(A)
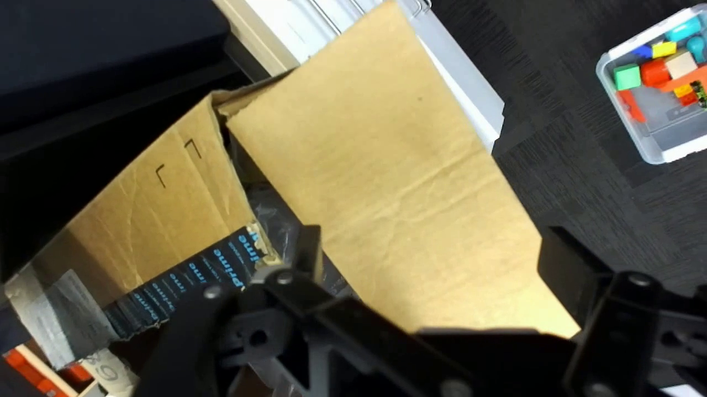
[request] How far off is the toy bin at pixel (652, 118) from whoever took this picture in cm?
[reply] 117.0
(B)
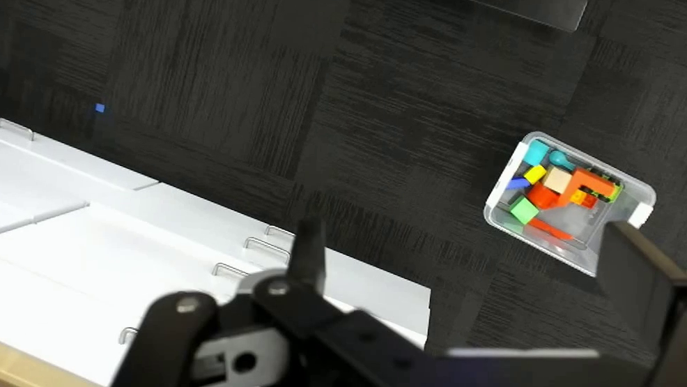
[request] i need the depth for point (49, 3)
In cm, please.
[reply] 153.8
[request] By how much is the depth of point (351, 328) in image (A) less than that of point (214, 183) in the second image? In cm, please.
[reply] 145.8
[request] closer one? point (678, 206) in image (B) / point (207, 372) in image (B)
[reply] point (207, 372) in image (B)
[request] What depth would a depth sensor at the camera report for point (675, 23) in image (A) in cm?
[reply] 98.5
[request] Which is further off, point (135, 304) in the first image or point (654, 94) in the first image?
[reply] point (654, 94) in the first image
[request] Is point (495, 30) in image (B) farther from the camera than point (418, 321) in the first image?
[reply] Yes.
